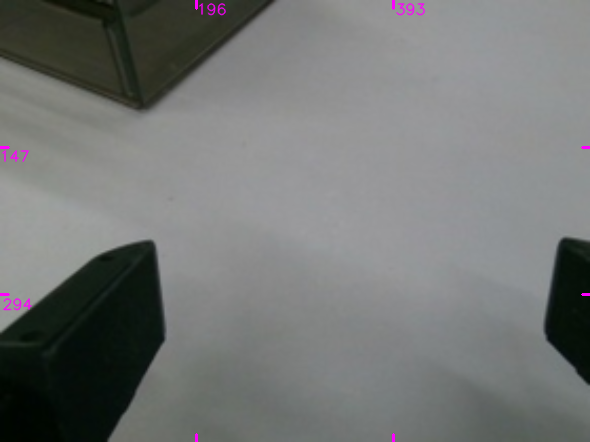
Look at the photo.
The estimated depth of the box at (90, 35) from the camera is 152 mm.
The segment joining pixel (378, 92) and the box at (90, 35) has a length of 111 mm.
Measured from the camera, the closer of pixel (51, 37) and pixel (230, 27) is pixel (51, 37).
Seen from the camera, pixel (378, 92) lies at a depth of 187 mm.
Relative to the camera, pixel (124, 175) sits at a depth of 150 mm.
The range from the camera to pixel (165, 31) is 162 mm.
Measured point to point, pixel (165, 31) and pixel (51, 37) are 41 mm apart.
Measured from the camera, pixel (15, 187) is 144 mm away.
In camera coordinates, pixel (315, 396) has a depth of 108 mm.
